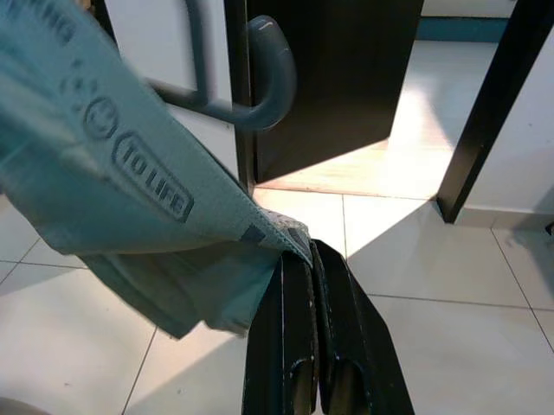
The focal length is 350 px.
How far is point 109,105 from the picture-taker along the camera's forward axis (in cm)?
11.1

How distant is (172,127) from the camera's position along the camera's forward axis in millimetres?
104

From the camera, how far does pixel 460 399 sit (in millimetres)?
819

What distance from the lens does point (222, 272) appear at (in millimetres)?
125

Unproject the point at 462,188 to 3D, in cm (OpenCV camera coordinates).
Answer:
(64.2, -4.0, 118.9)

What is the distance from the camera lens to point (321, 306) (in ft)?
0.250

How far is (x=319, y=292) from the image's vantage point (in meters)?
0.080

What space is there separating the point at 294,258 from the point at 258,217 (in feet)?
0.054

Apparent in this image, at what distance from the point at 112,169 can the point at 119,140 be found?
0.012m

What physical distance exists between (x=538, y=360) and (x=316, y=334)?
3.578 ft

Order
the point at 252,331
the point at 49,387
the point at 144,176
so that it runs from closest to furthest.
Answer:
the point at 252,331, the point at 144,176, the point at 49,387

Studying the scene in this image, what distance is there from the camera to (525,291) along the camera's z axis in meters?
1.009

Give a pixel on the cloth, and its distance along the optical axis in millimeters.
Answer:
[286,247], 92 millimeters

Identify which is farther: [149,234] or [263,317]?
[149,234]

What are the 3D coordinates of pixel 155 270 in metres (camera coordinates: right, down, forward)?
(-0.052, 0.030, 0.147)

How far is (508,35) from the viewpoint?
97.4 centimetres

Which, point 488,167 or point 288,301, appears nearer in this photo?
point 288,301

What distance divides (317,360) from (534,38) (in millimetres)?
1148
